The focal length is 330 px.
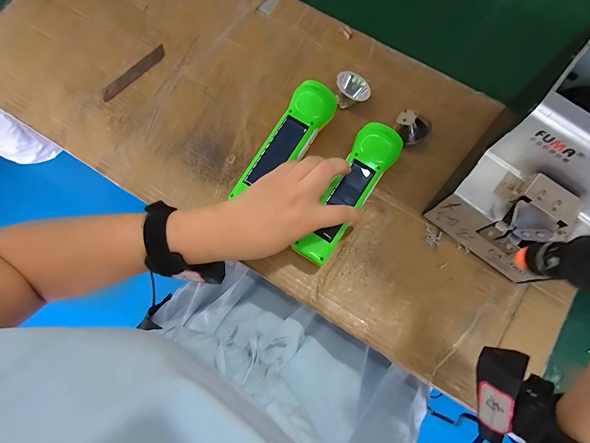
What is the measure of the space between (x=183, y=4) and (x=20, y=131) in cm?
88.3

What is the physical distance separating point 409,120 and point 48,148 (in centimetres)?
119.7

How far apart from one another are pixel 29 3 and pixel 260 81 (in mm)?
346

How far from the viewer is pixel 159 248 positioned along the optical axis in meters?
0.305

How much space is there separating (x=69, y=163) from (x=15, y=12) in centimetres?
81.0

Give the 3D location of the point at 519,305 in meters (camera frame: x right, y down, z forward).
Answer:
(0.242, 0.092, 0.365)

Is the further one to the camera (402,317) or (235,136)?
(235,136)

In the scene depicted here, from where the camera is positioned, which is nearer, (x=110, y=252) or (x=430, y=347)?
(x=110, y=252)

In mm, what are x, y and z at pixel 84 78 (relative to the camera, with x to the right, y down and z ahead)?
(-271, -182, 430)

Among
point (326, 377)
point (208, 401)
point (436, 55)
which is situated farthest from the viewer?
point (436, 55)

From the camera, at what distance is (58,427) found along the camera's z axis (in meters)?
0.148

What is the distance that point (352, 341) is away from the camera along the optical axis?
455 mm

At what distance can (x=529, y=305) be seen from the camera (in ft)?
1.186

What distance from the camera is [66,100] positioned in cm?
42.2

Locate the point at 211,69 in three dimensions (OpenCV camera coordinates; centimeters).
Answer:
(-10.8, -19.6, 44.1)

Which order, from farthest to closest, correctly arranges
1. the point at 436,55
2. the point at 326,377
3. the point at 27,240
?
1. the point at 436,55
2. the point at 326,377
3. the point at 27,240

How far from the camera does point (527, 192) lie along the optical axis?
295 millimetres

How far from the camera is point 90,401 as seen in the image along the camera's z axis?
163mm

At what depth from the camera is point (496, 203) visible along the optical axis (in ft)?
1.030

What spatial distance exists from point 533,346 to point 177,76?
512 mm

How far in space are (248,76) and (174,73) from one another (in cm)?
9.7

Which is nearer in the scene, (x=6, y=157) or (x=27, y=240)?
(x=27, y=240)

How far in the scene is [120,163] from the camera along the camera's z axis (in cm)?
40.3
